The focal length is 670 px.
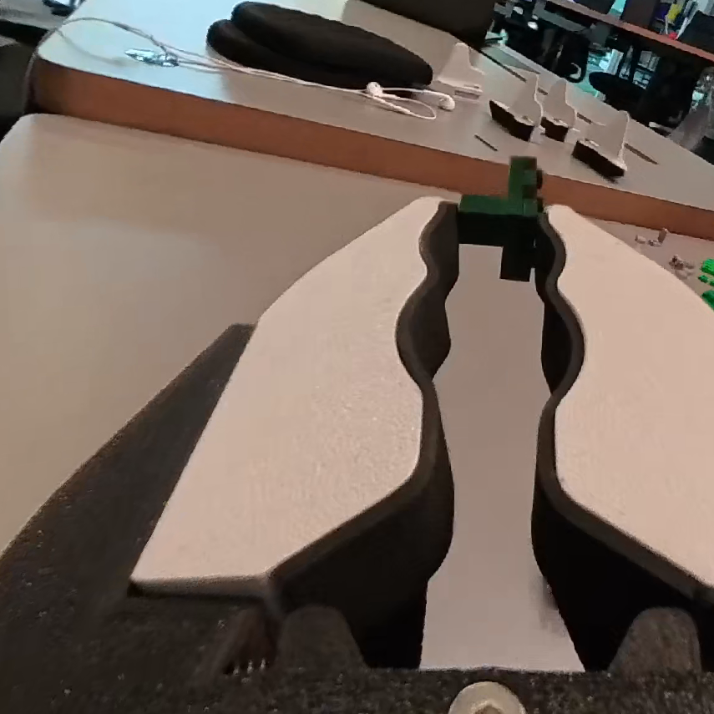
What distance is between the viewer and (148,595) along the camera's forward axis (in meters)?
0.071

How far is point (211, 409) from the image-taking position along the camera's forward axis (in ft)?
0.287

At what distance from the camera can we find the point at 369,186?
0.485m

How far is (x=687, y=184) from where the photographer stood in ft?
2.134

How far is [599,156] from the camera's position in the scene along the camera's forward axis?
58.3cm

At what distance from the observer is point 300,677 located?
0.191 ft

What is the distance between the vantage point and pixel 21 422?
23.3 cm

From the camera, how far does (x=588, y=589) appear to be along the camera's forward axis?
0.238 feet
